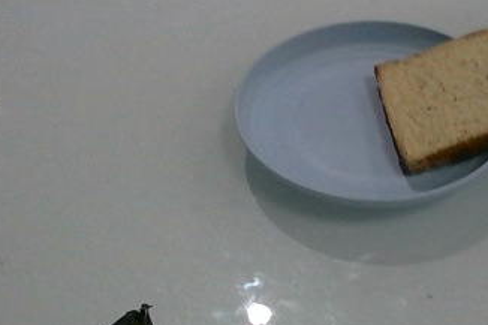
Q1. What's the distance between the gripper's fingertips and the plate @ <310, 117>, in cm?
A1. 35.4

Q2. How far forward along the approach axis does the bread @ <482, 87> sit relative to the gripper's fingertips, in cm?
A2. 30.3

Q3. Should the hand be moved left or right to match up with the bread @ <482, 87>?
A3. right

